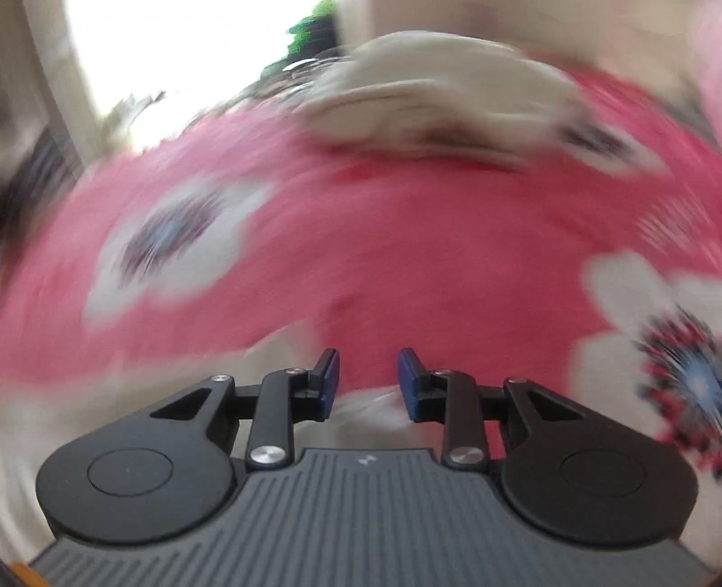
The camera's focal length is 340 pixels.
The spot at pixel (497,133) — depth?
Answer:
about 34.9 cm
farther from camera: the spot at pixel (154,252) or the spot at pixel (123,43)?
Answer:
the spot at pixel (123,43)
Which lies at a shorter distance from the camera: the spot at pixel (335,251) or the spot at pixel (520,33)?
Answer:
the spot at pixel (335,251)
Estimate the distance from the camera to the spot at pixel (568,416).
Answer:
about 6.7 cm
Need depth of the spot at pixel (556,104) from the camera.
Answer:
about 36.8 cm
Distance between the spot at pixel (520,33) and the spot at pixel (556,104) please
Answer:
about 129.5 cm
how far between the spot at pixel (568,416) and the spot at pixel (497,133)
Answer:
about 36.4 cm
